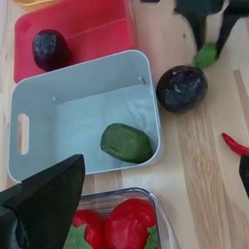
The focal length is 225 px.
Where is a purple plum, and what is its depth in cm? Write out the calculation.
Location: (181, 88)
Opposite edges: (171, 68), (191, 108)
Size in the image = sqrt((191 - 171)^2 + (108 - 68)^2) = 45 px
True size: about 5.7 cm
Distance from the camera = focal length * true size / size in the image = 225 * 5.7 / 45 = 28.5 cm
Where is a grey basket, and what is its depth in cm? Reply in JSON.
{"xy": [84, 110], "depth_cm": 35.8}
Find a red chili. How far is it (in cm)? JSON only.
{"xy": [240, 146], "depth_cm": 27.9}
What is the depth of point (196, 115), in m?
0.312
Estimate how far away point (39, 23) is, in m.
0.368
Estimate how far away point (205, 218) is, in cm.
27.8
